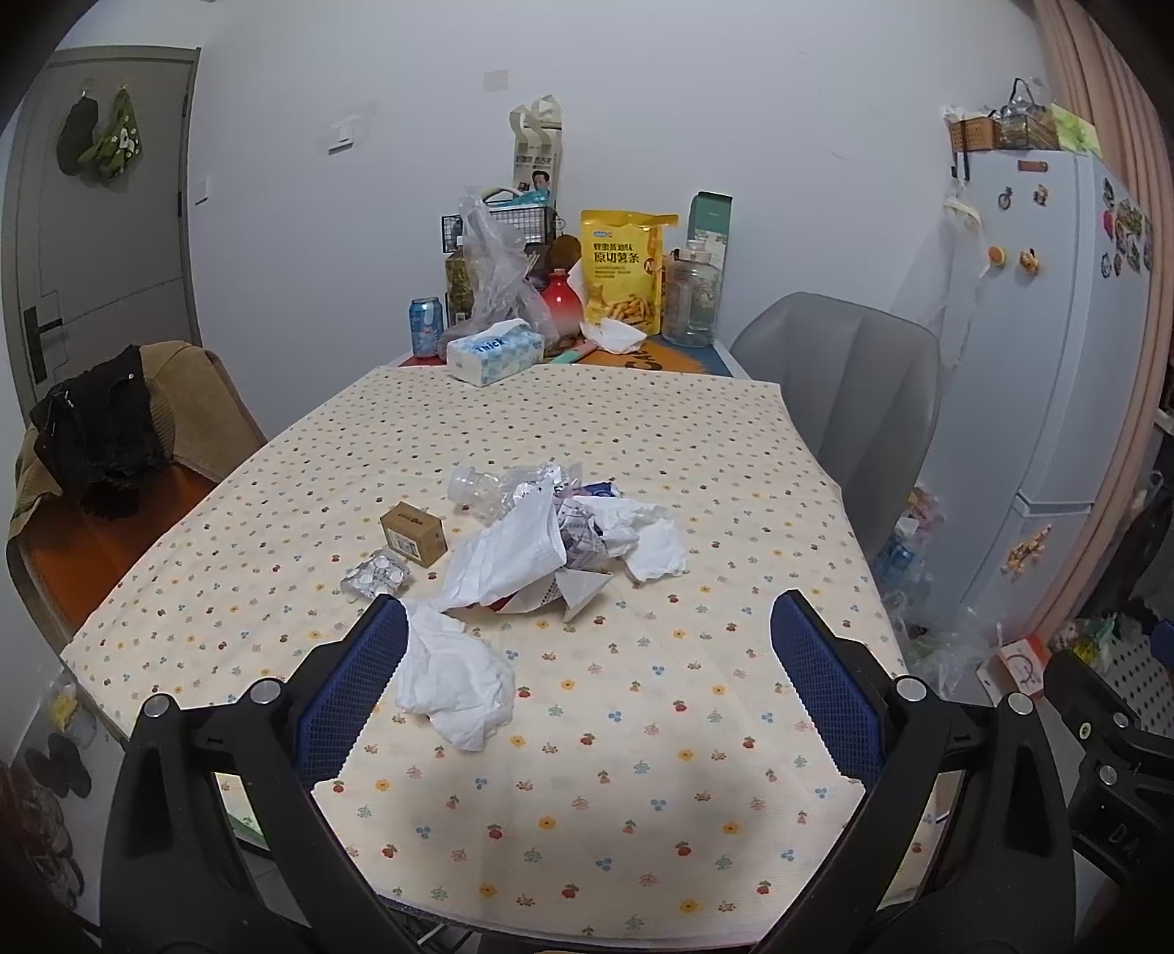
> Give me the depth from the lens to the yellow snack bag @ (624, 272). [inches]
about 35.1 in
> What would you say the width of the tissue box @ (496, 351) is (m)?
about 0.081 m
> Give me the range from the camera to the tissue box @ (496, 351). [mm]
about 661 mm
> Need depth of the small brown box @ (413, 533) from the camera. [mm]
about 315 mm
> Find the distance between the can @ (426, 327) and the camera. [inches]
about 31.0 in
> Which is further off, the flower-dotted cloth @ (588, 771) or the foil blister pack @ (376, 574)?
the foil blister pack
